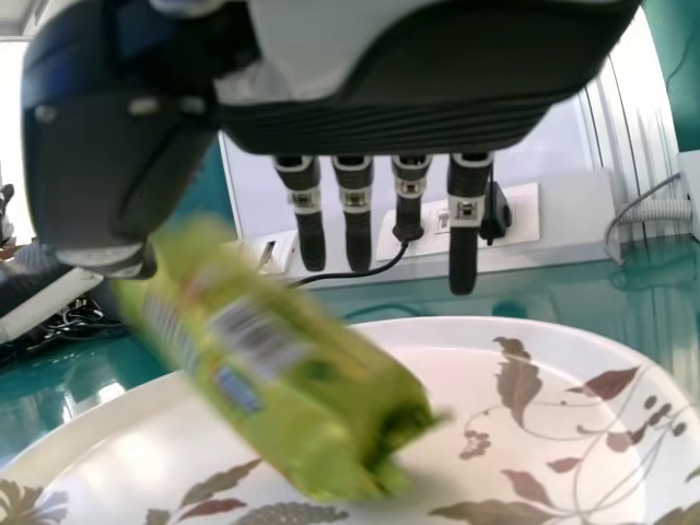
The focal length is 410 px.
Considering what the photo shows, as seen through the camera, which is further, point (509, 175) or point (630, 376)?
point (509, 175)

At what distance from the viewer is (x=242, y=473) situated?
0.481 feet

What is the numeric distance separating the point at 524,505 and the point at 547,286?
11.86 inches

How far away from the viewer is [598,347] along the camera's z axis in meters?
0.165

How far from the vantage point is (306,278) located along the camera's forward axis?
2.030 feet

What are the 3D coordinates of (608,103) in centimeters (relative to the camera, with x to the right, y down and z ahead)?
(29.3, -19.9, 44.4)

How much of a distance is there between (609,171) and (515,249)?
0.516 ft

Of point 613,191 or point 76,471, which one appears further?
point 613,191

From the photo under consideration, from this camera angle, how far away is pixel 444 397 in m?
0.181

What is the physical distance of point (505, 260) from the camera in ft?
1.496

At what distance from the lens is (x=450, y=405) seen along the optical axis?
172mm

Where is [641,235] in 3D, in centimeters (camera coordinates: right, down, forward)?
(33.1, -3.3, 44.7)

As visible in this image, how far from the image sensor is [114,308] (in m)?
0.618

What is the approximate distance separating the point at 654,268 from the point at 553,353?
8.88 inches

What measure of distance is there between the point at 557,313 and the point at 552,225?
182mm

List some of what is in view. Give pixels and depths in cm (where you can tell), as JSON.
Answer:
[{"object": "plate", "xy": [471, 356], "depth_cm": 22.2}, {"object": "packet", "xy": [278, 366]}]

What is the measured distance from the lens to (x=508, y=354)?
208mm

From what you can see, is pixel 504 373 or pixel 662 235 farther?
pixel 662 235
